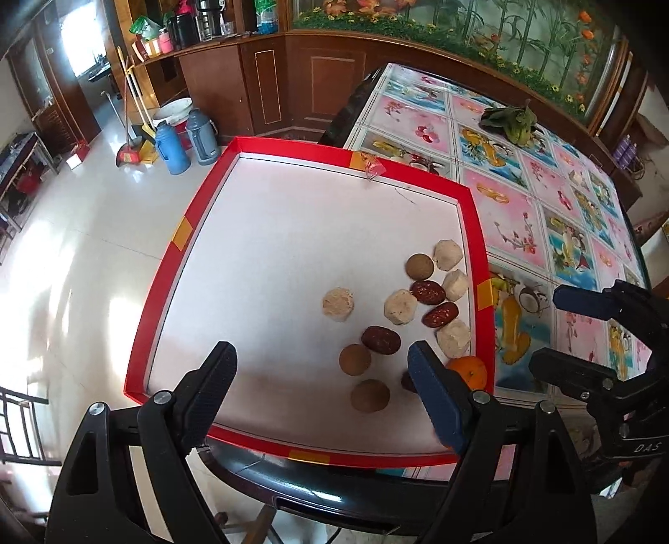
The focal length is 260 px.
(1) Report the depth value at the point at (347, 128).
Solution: 12.1 inches.
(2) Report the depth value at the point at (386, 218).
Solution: 9.3 inches.
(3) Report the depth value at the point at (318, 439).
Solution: 5.9 inches.
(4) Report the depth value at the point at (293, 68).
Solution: 41.3 inches.
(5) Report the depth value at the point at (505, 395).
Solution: 6.6 inches.
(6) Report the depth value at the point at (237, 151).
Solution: 9.5 inches.
